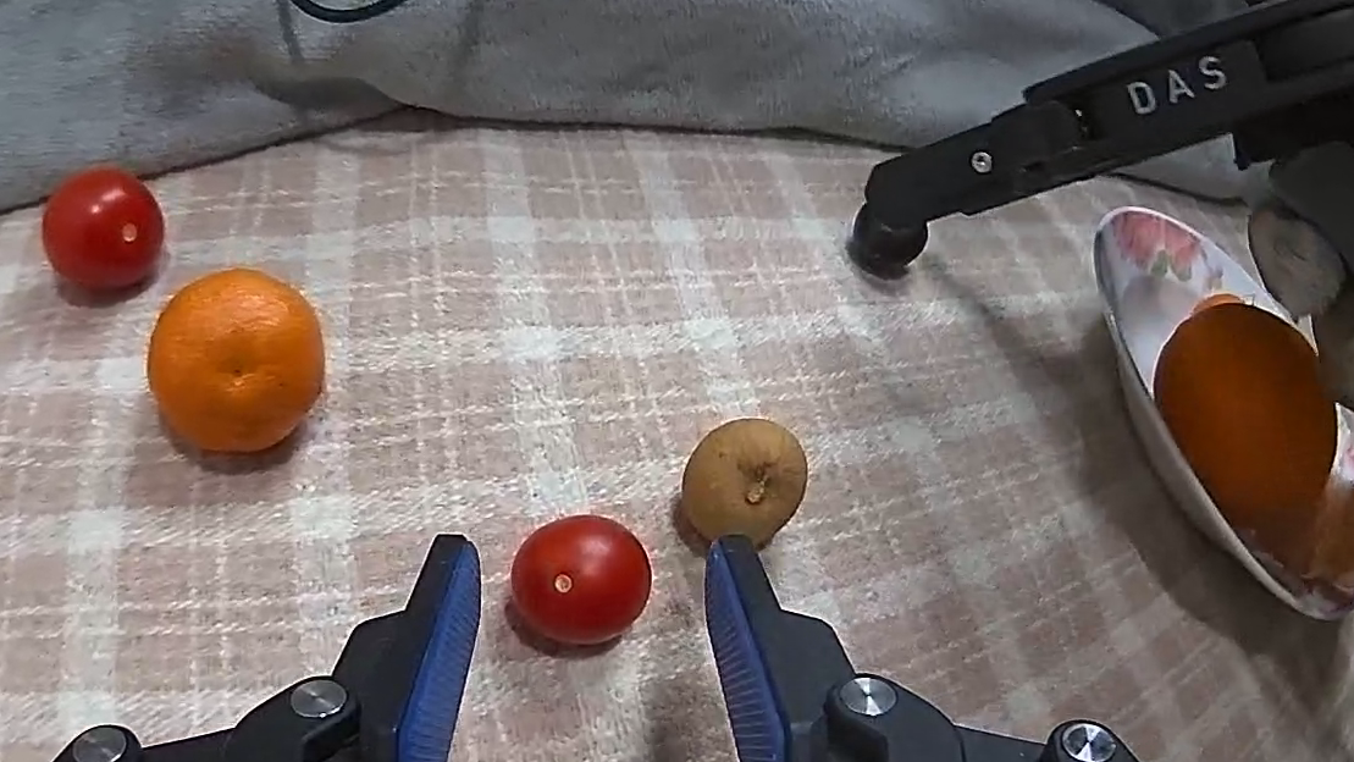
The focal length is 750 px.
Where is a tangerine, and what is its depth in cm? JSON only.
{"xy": [1234, 352], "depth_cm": 15.8}
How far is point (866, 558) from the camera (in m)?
0.160
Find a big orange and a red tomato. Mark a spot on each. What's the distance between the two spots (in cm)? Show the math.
Big orange: pixel (238, 341), depth ≈ 12.7 cm
Red tomato: pixel (584, 567), depth ≈ 12.5 cm
Offset across the image ≈ 7.4 cm
Depth offset = 12.7 − 12.5 = 0.2 cm
Total distance = √(offset across the image² + depth offset²) = √(7.4² + 0.2²) = 7.4 cm
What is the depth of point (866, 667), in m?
0.143
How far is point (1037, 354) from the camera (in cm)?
22.1
